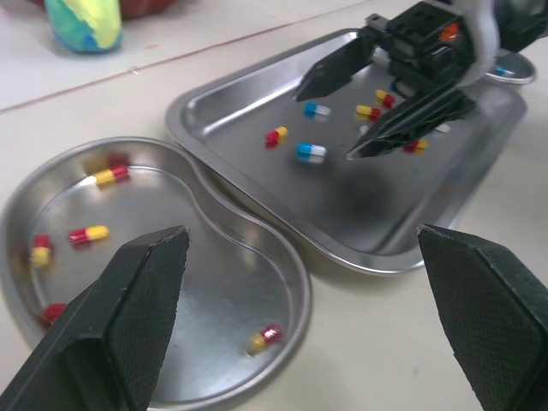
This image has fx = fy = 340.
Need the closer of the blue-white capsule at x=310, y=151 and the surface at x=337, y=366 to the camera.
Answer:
surface at x=337, y=366
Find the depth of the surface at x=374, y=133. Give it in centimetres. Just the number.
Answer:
20.3
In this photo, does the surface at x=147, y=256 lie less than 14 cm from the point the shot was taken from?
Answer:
yes
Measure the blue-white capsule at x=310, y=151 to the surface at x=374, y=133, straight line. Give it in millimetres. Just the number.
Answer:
68
